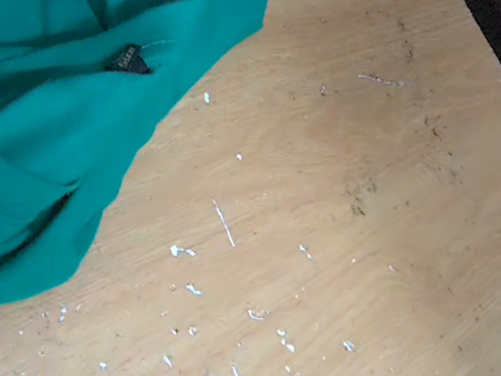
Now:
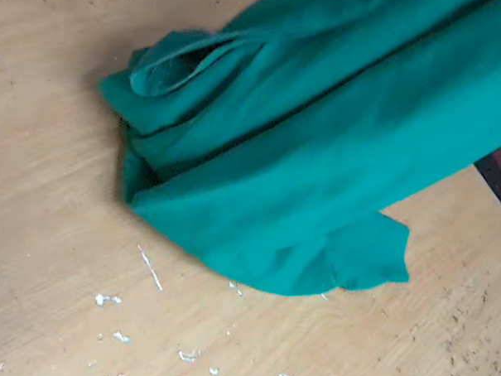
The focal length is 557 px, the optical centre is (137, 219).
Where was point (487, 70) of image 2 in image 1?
moved
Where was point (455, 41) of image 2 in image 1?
moved
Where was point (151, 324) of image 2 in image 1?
[223, 280]
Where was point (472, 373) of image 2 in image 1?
out of view
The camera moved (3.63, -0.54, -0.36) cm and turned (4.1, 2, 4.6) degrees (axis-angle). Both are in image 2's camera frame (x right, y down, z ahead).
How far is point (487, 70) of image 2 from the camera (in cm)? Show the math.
Same point in image 1: it moved, so can't triangulate
Depth ≈ 22.9 cm
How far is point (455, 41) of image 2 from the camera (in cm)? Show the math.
Same point in image 1: it moved, so can't triangulate
Depth ≈ 23.6 cm
